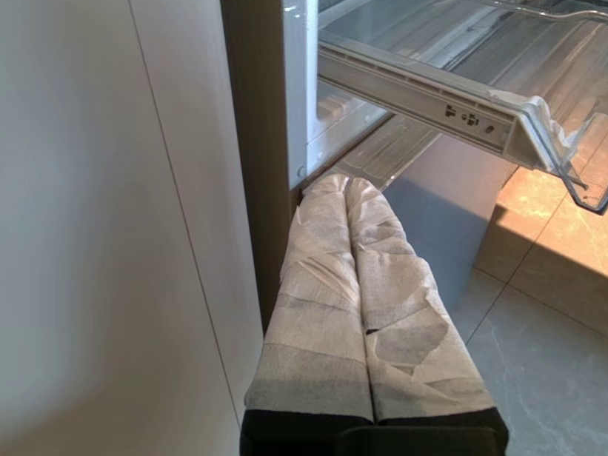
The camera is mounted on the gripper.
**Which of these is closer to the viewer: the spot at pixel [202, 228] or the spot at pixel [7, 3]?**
The spot at pixel [7, 3]

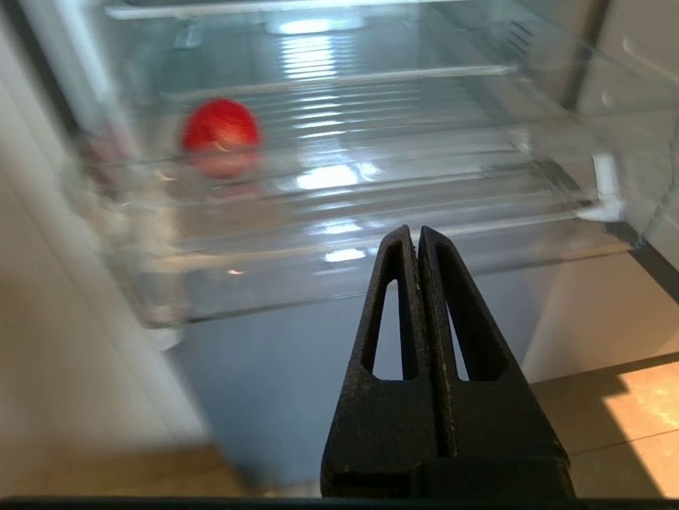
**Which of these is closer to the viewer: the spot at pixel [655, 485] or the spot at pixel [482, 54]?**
The spot at pixel [482, 54]

